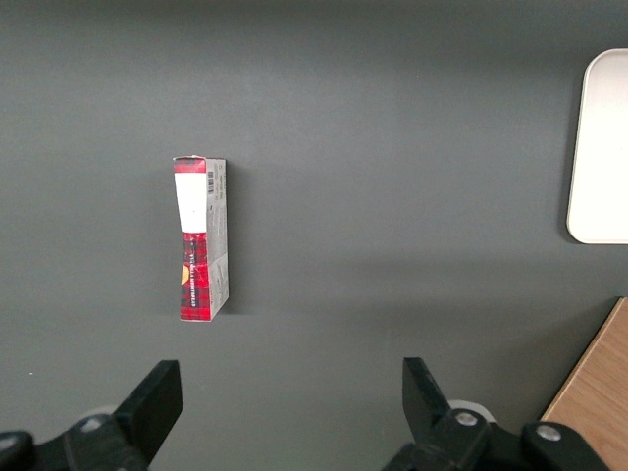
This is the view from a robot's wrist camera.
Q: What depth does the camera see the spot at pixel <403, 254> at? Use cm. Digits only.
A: 55.7
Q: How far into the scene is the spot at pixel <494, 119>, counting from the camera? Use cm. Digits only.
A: 52.1
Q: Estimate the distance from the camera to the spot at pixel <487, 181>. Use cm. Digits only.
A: 53.7
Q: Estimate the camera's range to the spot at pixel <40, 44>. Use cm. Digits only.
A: 50.0
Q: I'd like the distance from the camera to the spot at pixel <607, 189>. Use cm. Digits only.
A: 53.7
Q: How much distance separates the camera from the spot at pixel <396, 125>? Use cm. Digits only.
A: 52.2
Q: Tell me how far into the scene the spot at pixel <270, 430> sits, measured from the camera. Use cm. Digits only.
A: 60.9
